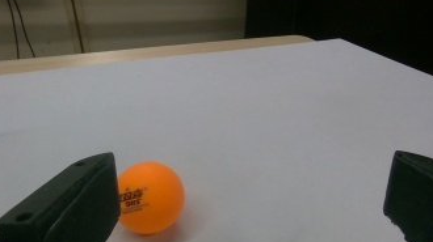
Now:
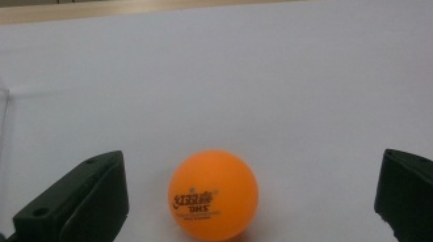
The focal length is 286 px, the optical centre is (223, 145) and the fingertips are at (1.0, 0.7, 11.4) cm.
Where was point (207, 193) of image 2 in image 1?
[139, 190]
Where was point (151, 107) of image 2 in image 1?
[102, 138]
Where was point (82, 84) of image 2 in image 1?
[40, 123]
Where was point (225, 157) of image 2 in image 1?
[155, 165]
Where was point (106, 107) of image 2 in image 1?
[62, 141]
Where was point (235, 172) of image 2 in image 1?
[163, 175]
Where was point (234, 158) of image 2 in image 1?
[164, 167]
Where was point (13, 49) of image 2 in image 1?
out of view
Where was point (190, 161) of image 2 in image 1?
[128, 170]
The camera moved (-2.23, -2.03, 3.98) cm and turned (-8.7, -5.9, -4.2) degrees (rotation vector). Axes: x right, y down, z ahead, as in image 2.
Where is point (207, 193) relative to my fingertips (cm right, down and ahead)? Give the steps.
Match in image 1: (139, 190)
Lens distortion: small
Corrected for the turn = (139, 190) rotated by (8.7, 5.9, 4.2) degrees = (170, 141)
Disparity in y = 141 - 193 = -52 px
Pixels from centre = 141 - 145 = -4 px
Depth = (focal length * move down - pixels from centre * move ahead) / disparity = (286 * (-2.03) - (-4) * 3.98) / (-52) = (-580.58 - (-15.92)) / (-52) = -564.66 / (-52) = 10.9 cm
Right of the camera = (x - centre x) * depth / focal length = (207 - 223) * 10.9 / 286 = -0.6 cm
Down from the camera = (y - centre y) * depth / focal length = (193 - 145) * 10.9 / 286 = 1.8 cm
Offset = (right, down, depth) - fingertips = (-0.6, 1.8, 10.9) - (1.0, 0.7, 11.4) = (-1.6, 1.1, -0.5) cm
Would closing now pinch that exact spot? yes
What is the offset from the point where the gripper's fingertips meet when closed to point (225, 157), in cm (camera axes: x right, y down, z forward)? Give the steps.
Match in image 1: (155, 165)
Lens distortion: small
Corrected for the turn = (155, 165) rotated by (8.7, 5.9, 4.2) degrees = (186, 118)
Disparity in x = 186 - 225 = -39 px
Pixels from centre = 186 - 223 = -37 px
Depth = (focal length * move right - pixels from centre * move ahead) / disparity = (286 * (-2.23) - (-37) * 3.98) / (-39) = (-637.78 - (-147.26)) / (-39) = -490.52 / (-39) = 12.6 cm
Right of the camera = (x - centre x) * depth / focal length = (225 - 223) * 12.6 / 286 = 0.1 cm
Down from the camera = (y - centre y) * depth / focal length = (157 - 145) * 12.6 / 286 = 0.5 cm
Offset = (right, down, depth) - fingertips = (0.1, 0.5, 12.6) - (1.0, 0.7, 11.4) = (-0.9, -0.2, 1.2) cm
Would closing now pinch that exact spot? maybe
